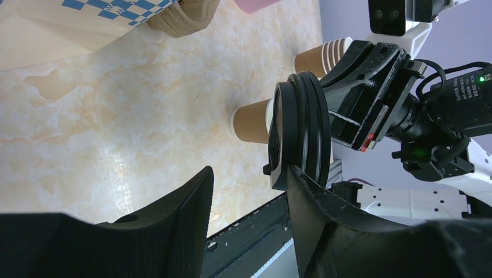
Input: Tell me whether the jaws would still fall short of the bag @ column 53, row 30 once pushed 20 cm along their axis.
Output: no
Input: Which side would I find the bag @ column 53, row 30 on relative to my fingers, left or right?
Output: left
